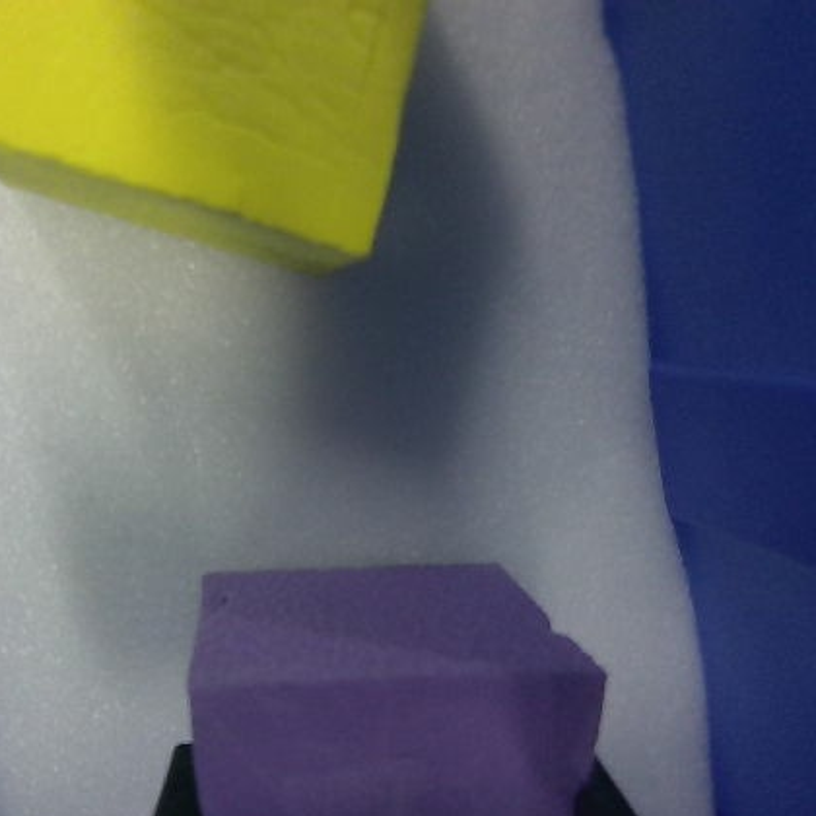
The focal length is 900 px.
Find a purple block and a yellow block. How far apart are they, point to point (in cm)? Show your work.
Purple block: pixel (391, 750), depth ≈ 12.7 cm
Yellow block: pixel (166, 107), depth ≈ 10.8 cm
Gap in the image plane ≈ 8.8 cm
Depth gap = 12.7 - 10.8 = 1.9 cm
Distance = √(gap in the image plane² + depth gap²) = √(8.8² + 1.9²) = 9.0 cm
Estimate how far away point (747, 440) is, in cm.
15.4
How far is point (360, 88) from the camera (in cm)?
11.0
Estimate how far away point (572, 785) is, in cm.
13.1
